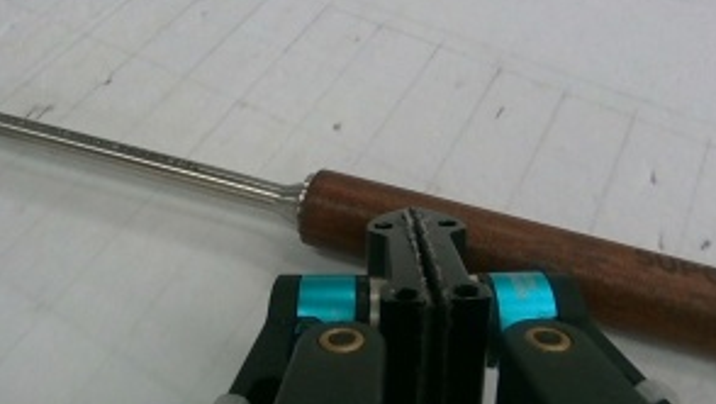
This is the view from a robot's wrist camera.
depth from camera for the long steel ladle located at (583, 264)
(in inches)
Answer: It's roughly 4.0 inches from the lens.
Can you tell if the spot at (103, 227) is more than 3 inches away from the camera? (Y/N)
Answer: Y
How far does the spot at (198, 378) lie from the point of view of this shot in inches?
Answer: Maybe 4.1 inches.
